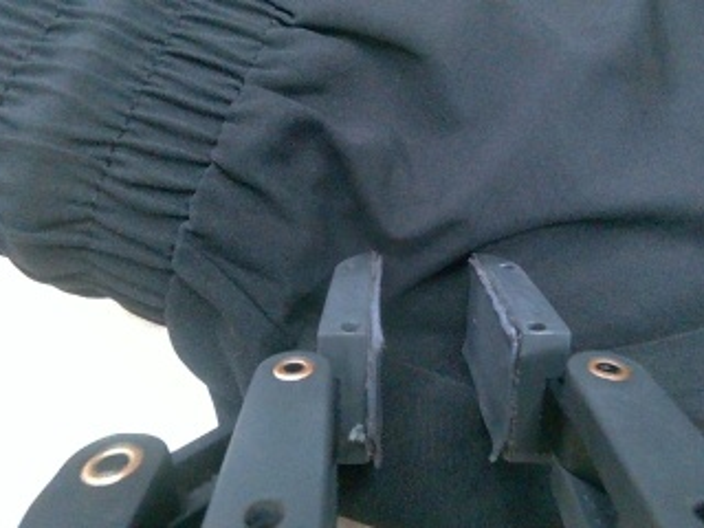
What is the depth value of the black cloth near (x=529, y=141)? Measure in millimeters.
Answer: About 119 mm.
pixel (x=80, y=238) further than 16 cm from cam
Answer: No.
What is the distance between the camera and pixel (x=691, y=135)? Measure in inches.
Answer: About 5.6 in.
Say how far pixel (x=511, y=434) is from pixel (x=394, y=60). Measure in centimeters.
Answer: About 8.8 cm.
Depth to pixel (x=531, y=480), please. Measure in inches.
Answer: About 3.6 in.
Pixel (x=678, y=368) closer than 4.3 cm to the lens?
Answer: No.
